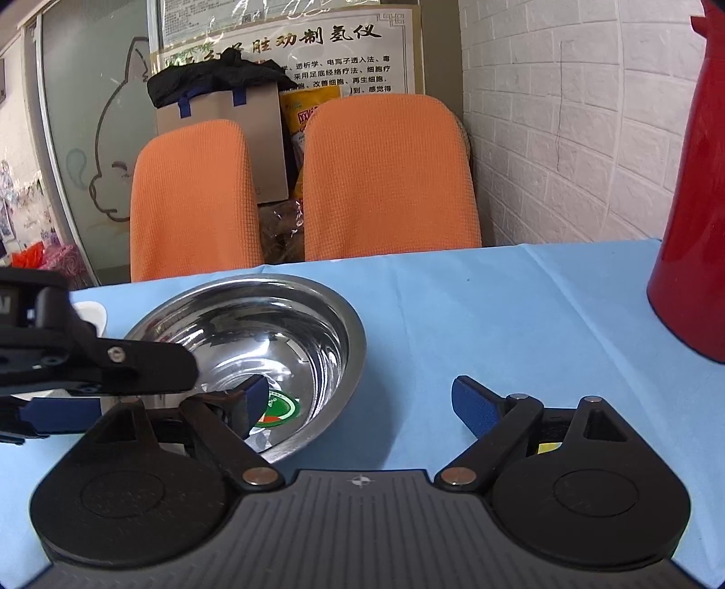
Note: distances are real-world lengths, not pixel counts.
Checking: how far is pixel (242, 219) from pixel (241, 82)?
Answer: 463 millimeters
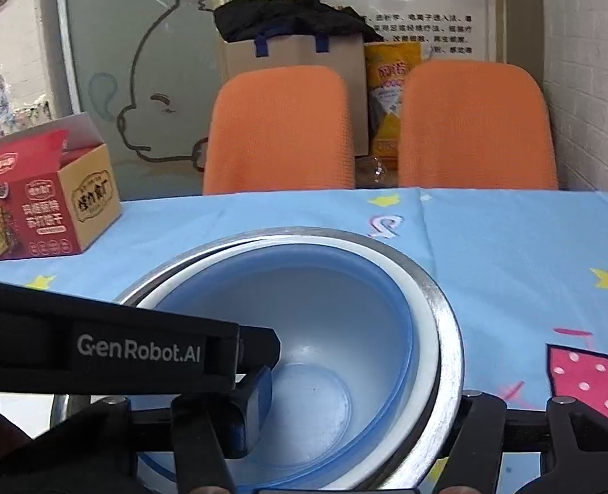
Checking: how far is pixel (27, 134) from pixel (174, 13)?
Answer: 1082 millimeters
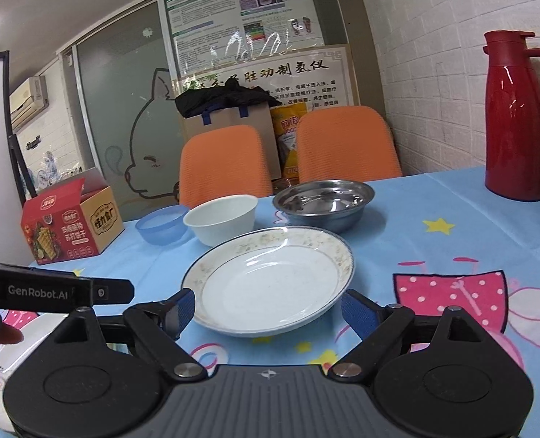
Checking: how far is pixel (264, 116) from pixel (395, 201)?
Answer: 891 millimeters
